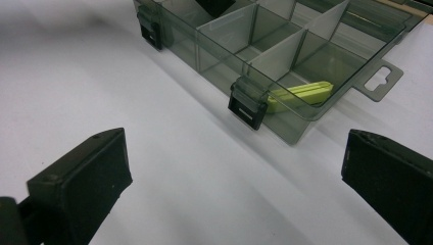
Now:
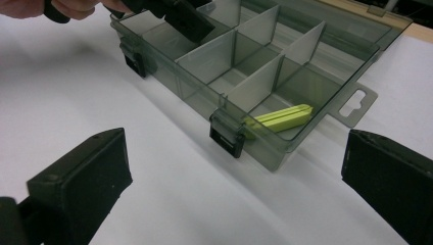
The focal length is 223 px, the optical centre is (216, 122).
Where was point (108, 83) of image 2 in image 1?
[123, 54]
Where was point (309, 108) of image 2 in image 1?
[330, 85]
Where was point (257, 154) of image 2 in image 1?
[277, 126]
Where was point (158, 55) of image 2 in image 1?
[179, 23]
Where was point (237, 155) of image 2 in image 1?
[256, 127]
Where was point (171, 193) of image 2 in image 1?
[188, 161]
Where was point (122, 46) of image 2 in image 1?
[139, 15]
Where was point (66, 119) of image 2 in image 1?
[81, 86]
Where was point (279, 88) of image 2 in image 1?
[297, 66]
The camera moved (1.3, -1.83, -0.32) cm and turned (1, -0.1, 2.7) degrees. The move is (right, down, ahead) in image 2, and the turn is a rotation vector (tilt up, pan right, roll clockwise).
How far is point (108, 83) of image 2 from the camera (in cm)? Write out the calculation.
In image 1: (123, 54)
Lens distortion: small
Corrected for the turn = (123, 54) rotated by (-1, 0.1, -2.7) degrees = (121, 63)
Parallax in y = 63 - 83 = -20 px
Pixels from centre = 63 - 122 = -59 px
Depth = (focal length · move down - pixels from centre · move ahead) / parallax = (223 · (-1.83) - (-59) · (-0.32)) / (-20) = (-408.09 - 18.88) / (-20) = -426.97 / (-20) = 21.3 cm
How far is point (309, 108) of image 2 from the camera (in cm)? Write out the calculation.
In image 1: (330, 85)
Lens distortion: small
Corrected for the turn = (330, 85) rotated by (-1, 0.1, -2.7) degrees = (328, 84)
Parallax in y = 84 - 108 = -24 px
Pixels from centre = 84 - 122 = -38 px
Depth = (focal length · move down - pixels from centre · move ahead) / parallax = (223 · (-1.83) - (-38) · (-0.32)) / (-24) = (-408.09 - 12.16) / (-24) = -420.25 / (-24) = 17.5 cm
